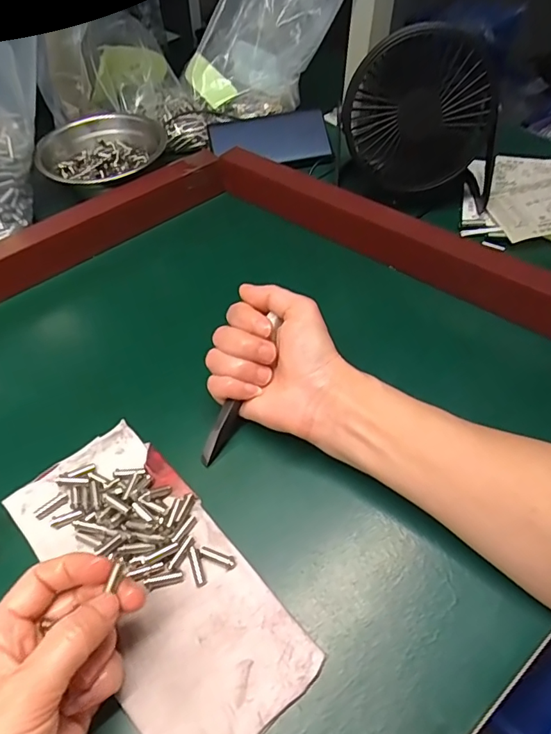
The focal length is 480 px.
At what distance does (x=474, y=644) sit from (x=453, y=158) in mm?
381

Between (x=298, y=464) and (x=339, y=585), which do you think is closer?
(x=339, y=585)

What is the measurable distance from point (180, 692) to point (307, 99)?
0.60 m

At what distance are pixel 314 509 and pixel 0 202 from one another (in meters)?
0.38

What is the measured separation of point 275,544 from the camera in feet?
0.92

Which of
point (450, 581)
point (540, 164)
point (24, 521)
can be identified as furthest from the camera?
point (540, 164)

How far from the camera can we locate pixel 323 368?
0.29 meters

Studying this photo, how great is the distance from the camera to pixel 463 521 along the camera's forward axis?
0.26 metres

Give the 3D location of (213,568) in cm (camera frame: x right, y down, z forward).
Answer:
(-3.5, 11.4, 27.3)

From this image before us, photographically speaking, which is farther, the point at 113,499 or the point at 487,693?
the point at 113,499

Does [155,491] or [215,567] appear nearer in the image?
[215,567]

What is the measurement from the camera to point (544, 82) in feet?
5.68

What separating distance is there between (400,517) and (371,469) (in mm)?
34

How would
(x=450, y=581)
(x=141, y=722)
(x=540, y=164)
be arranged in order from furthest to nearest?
(x=540, y=164)
(x=450, y=581)
(x=141, y=722)

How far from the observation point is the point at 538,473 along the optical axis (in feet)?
0.82

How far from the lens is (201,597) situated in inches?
10.42

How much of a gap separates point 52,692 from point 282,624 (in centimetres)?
11.1

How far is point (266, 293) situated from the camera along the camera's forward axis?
0.32 metres

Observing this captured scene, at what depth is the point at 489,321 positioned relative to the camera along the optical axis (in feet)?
1.26

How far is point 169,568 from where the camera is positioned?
0.27m

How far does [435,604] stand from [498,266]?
0.801 ft

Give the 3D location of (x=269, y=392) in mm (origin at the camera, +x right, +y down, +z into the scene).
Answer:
(-4, 16, 307)

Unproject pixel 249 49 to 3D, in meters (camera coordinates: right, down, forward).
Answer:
(-0.029, -0.357, 0.545)
